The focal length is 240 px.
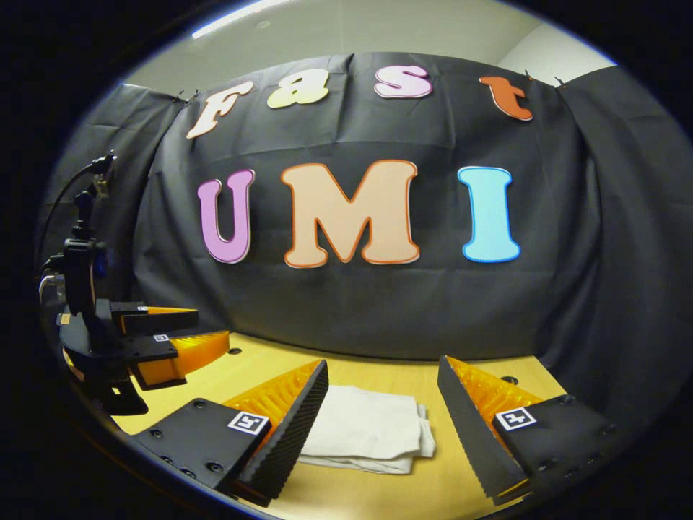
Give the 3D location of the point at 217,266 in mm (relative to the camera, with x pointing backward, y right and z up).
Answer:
(-752, -474, -22)

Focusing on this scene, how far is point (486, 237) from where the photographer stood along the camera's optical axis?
1.648 ft

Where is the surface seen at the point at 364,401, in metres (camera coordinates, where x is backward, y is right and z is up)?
(-0.419, 0.028, -0.350)

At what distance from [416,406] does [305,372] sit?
0.41 m

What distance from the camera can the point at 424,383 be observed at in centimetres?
49.3

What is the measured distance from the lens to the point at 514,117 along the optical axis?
16.94 inches

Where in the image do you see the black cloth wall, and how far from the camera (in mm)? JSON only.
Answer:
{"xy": [380, 303], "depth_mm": 610}

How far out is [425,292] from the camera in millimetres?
566

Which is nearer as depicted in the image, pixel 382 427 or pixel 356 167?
pixel 382 427

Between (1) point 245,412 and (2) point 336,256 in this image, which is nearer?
(1) point 245,412

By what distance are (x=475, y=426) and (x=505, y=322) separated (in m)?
0.58

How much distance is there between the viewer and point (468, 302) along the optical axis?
527mm

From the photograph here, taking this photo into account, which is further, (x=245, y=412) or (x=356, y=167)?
(x=356, y=167)

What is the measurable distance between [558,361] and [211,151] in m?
1.41

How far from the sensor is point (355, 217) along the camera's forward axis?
602mm

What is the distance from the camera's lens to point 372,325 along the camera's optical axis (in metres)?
0.63

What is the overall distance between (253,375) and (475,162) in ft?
3.00

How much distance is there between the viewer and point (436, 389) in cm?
45.5

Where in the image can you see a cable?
(65, 187)
